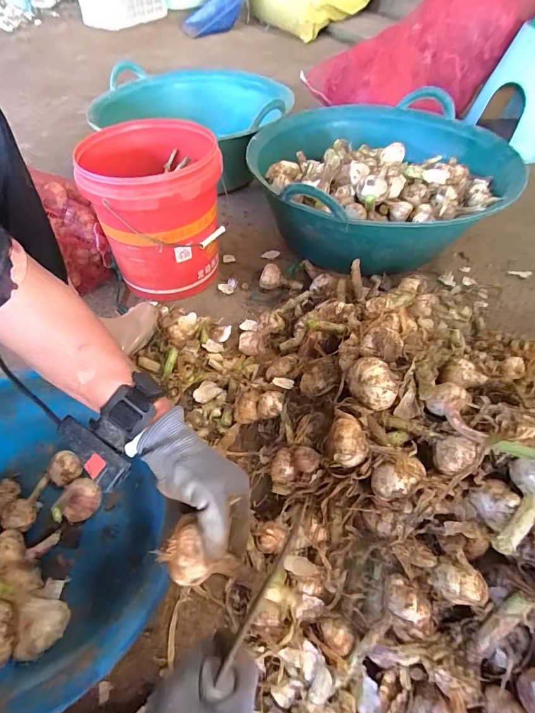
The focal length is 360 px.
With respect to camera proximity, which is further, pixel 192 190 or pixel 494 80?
pixel 494 80

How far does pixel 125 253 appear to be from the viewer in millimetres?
670

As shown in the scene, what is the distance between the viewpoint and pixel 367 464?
0.395m

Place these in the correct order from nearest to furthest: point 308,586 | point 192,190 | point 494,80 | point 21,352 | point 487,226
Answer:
point 21,352 < point 308,586 < point 192,190 < point 487,226 < point 494,80

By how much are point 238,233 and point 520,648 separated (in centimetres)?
89.5

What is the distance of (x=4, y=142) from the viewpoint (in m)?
0.331

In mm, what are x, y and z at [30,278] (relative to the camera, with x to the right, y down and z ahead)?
(-183, -59, 259)

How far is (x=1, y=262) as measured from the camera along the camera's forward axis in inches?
9.32

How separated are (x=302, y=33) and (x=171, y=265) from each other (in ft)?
7.528

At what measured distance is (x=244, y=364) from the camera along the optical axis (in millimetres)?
632

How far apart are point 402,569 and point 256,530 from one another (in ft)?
0.544

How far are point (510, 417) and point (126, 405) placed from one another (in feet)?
1.178

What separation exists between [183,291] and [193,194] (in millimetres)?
211

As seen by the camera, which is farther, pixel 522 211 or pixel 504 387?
pixel 522 211

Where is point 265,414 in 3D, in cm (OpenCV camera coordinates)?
(-0.6, 8.5, 52.0)

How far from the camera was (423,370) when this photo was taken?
43.3cm

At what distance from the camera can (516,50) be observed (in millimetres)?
1178

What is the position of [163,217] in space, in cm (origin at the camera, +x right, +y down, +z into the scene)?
(-18.0, -23.2, 59.7)

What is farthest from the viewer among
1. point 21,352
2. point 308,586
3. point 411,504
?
point 308,586

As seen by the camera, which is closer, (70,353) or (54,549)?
(70,353)

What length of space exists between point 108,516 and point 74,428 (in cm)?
24.0

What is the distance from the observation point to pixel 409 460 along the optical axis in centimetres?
37.9

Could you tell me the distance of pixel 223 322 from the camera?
724 mm
